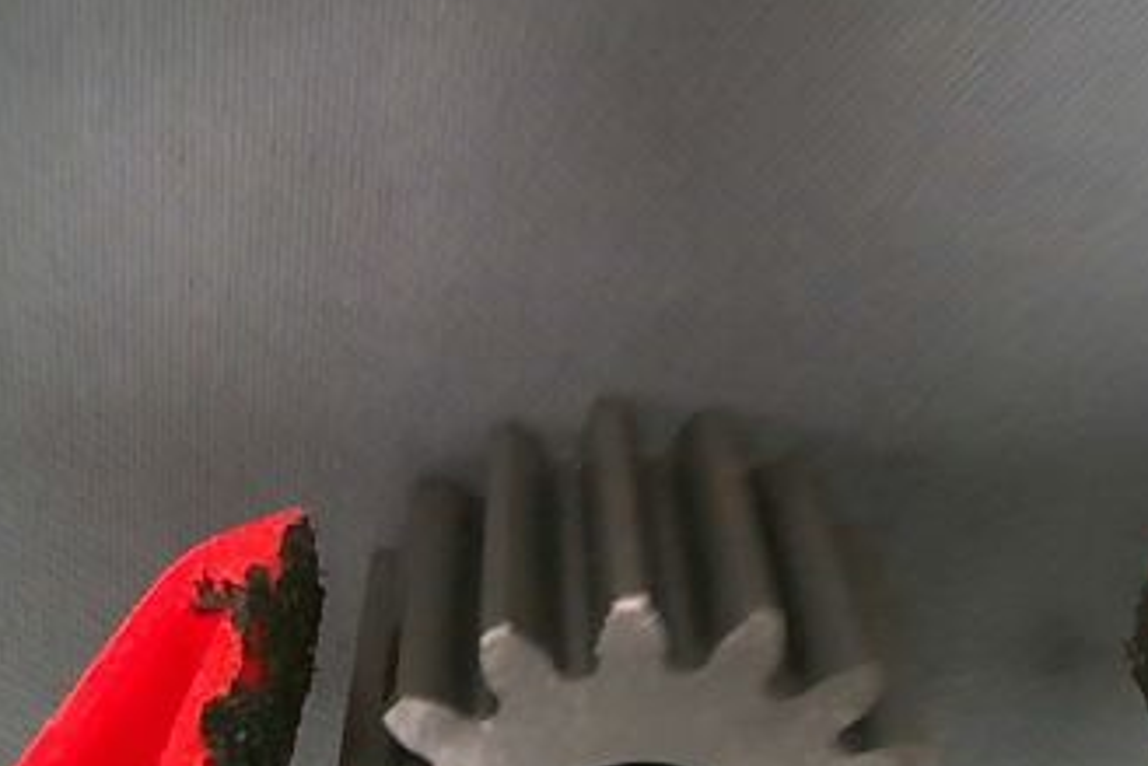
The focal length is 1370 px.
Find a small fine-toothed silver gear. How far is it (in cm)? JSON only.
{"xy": [593, 631], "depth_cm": 9.2}
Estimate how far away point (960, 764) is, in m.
0.130
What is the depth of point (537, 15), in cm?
9.6
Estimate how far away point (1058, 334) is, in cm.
11.0
